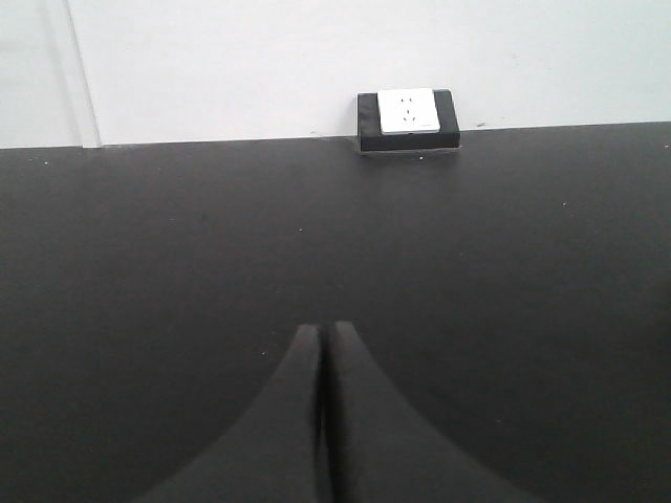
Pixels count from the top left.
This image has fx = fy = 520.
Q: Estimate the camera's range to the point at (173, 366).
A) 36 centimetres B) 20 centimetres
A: A
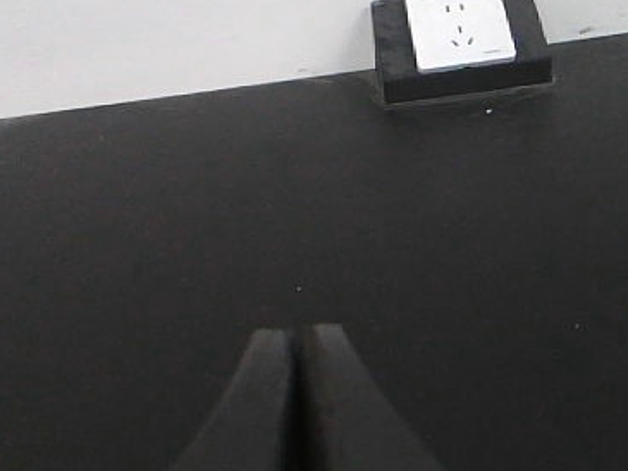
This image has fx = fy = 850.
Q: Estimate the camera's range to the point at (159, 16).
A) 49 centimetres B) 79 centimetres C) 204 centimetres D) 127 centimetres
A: B
